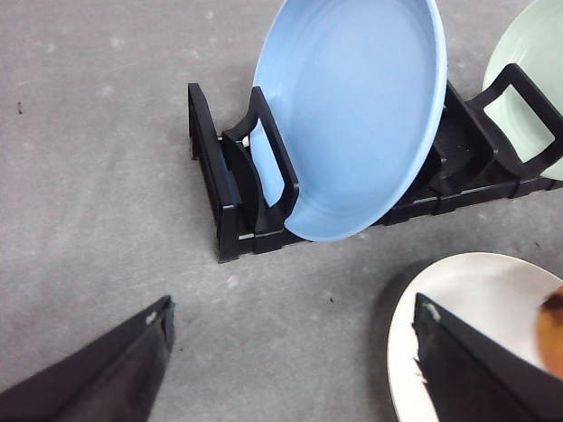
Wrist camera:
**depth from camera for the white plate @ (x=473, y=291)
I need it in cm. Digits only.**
33.8

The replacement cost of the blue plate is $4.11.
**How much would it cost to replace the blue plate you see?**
$4.11

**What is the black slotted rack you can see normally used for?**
Holding plates upright to dry or store.

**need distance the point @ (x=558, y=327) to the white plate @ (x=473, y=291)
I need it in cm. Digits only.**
8.9

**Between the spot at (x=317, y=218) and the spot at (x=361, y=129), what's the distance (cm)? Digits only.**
7.5

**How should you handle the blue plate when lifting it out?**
Grip the rim gently and lift straight out.

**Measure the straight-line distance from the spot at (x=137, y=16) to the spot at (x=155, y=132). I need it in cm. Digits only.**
18.1

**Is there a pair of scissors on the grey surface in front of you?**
No, I don't see any scissors there.

